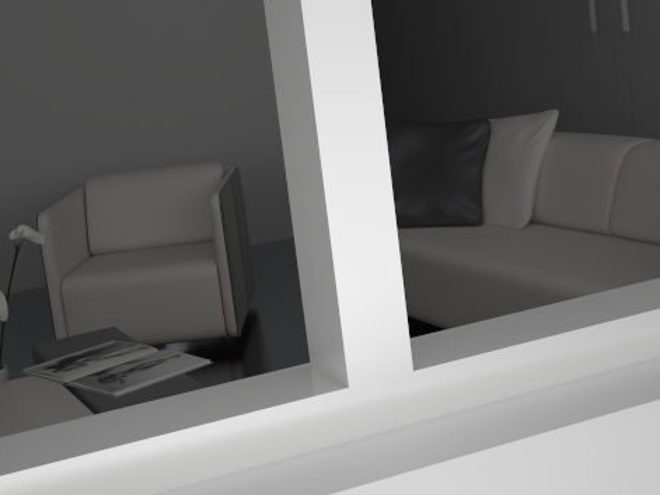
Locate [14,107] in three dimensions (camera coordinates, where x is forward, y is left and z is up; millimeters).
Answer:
(6722, 1718, 765)

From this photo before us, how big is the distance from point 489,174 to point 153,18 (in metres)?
2.64

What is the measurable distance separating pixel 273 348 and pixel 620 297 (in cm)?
354

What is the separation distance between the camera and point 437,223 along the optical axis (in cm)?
517

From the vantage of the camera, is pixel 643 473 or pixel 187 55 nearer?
pixel 643 473

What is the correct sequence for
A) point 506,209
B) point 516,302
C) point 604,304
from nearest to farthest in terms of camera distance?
point 604,304, point 516,302, point 506,209

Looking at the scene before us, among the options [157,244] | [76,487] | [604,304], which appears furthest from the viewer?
[157,244]

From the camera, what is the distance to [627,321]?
1.50 m

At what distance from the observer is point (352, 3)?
1300 mm

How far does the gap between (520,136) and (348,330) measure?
385 cm

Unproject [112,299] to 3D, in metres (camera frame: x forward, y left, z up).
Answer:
(5.05, 0.89, -0.21)

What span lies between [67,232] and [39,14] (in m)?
1.92

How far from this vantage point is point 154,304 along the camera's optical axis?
16.6 ft

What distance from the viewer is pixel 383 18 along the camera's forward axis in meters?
10.2

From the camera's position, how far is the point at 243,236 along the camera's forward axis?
559cm

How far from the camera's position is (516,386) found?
4.74 ft

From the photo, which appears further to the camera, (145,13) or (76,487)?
(145,13)

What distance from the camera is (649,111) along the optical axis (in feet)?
23.7

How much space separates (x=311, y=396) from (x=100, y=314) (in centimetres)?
383

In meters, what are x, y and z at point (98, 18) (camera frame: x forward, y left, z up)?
(6.84, 1.29, 1.27)

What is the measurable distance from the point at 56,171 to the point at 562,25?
334cm

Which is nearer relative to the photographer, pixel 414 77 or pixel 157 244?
pixel 157 244

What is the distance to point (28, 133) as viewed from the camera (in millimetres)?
6769
